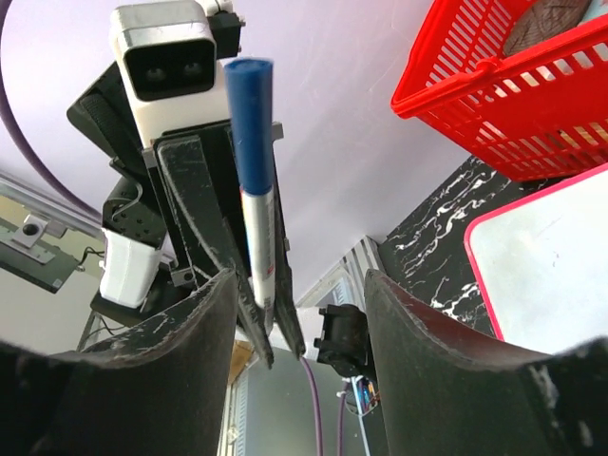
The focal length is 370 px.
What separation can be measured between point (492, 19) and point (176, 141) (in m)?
0.58

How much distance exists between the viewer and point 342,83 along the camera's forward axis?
639mm

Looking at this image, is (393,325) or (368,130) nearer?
(393,325)

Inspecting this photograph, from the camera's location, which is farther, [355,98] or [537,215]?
[355,98]

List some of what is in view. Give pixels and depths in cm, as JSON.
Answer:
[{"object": "blue cap", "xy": [249, 104], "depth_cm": 9.5}]

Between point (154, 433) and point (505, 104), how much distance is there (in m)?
0.46

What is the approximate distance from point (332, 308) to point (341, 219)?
11.79 inches

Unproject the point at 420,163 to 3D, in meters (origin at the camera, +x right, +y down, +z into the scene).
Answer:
(0.223, -0.135, 0.738)

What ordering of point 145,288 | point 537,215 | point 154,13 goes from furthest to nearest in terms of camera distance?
point 145,288 > point 537,215 > point 154,13

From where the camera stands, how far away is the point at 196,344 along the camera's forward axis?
0.303ft

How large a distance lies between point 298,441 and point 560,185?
0.60 meters

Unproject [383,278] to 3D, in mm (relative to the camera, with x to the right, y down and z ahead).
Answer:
(26, 16, 131)

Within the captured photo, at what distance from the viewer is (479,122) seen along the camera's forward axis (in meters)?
0.45

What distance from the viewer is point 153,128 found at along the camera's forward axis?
20.0 cm

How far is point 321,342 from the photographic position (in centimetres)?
50.8

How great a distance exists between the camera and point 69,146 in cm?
65.6

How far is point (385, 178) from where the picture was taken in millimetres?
749

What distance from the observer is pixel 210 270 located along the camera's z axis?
217 mm
